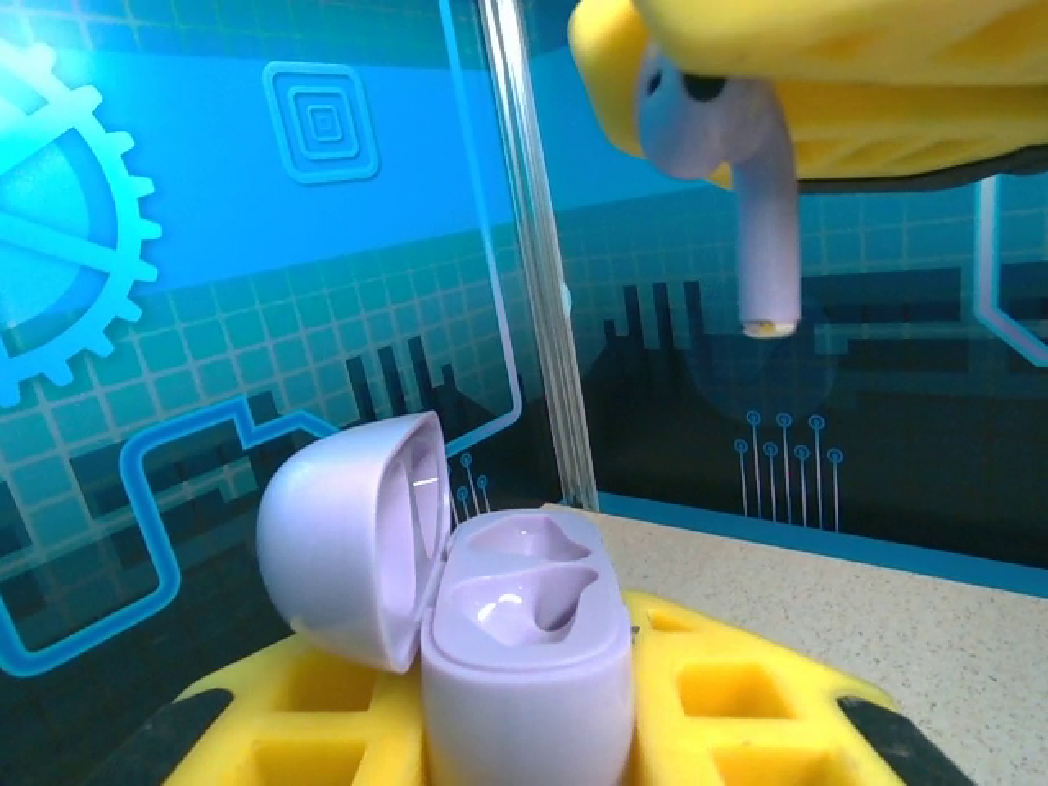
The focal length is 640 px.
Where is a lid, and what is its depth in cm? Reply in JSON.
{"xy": [354, 511], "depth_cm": 5.6}
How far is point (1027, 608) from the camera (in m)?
0.562
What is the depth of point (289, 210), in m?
0.624
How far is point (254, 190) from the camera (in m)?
0.597
